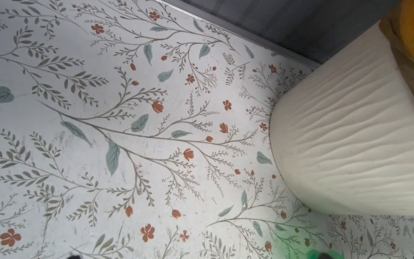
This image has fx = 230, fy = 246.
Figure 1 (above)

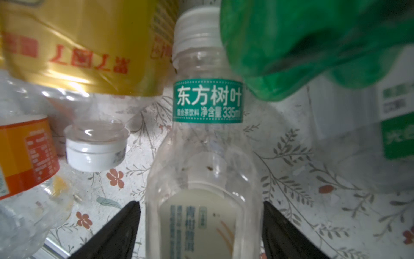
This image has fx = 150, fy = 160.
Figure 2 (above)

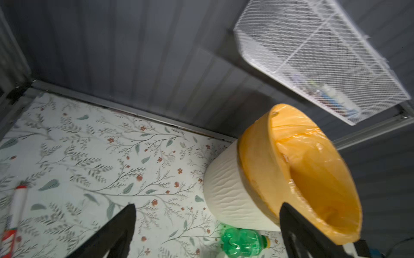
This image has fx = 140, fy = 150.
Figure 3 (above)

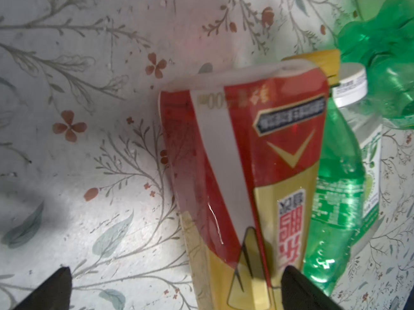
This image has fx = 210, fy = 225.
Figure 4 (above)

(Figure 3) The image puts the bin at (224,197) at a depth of thirty-seven centimetres.
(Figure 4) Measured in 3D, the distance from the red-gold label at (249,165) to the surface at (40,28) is ten centimetres.
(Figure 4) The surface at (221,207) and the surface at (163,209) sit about six centimetres from each other.
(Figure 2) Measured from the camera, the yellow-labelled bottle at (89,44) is five centimetres away.
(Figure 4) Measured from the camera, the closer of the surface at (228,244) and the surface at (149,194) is the surface at (228,244).
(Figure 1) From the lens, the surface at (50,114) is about twenty-five centimetres away.
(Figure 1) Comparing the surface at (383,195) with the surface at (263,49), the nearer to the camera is the surface at (383,195).
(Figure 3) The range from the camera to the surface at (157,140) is forty-seven centimetres.
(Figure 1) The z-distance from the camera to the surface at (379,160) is twenty-six centimetres.
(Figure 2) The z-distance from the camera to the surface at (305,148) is eleven centimetres.
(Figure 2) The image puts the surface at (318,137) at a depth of eleven centimetres.
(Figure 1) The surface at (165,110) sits thirty-two centimetres from the camera.
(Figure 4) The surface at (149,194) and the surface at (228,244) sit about six centimetres from each other.
